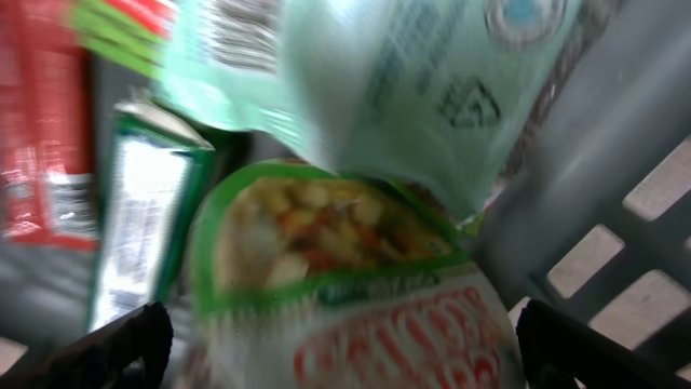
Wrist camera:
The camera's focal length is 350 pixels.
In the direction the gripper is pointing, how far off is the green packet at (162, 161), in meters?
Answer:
Something like 0.021 m.
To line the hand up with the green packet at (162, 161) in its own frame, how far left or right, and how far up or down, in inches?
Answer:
Shift 2.0 in to the left and 1.5 in up.
